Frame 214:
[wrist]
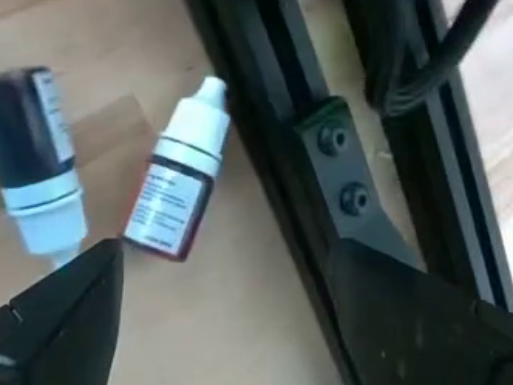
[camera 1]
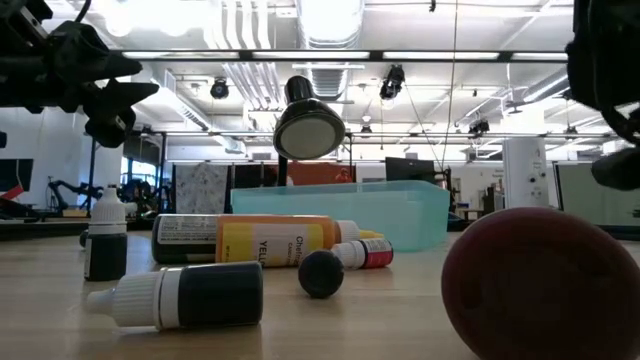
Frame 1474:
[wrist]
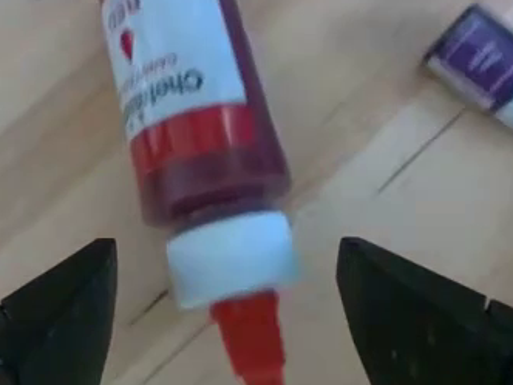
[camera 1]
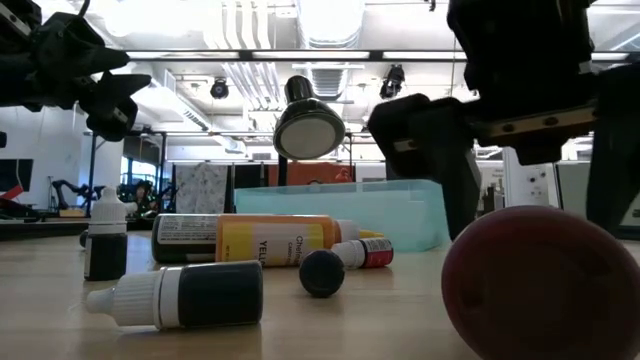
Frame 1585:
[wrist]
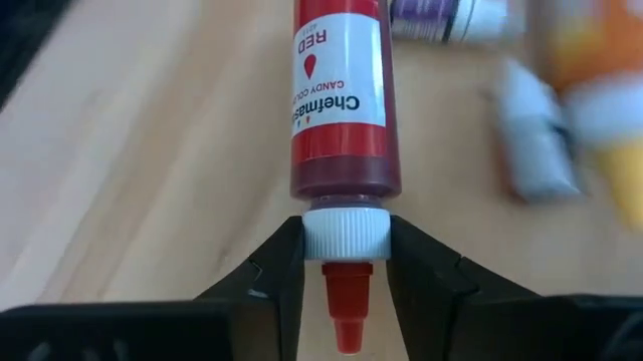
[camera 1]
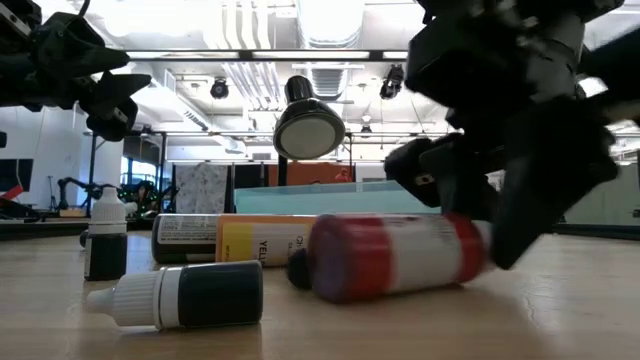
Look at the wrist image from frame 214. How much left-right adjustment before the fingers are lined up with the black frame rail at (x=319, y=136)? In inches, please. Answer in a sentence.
That's 0.9 inches right.
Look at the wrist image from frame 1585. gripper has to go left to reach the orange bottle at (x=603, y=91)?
No.
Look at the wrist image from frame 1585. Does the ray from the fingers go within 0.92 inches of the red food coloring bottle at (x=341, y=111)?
No.
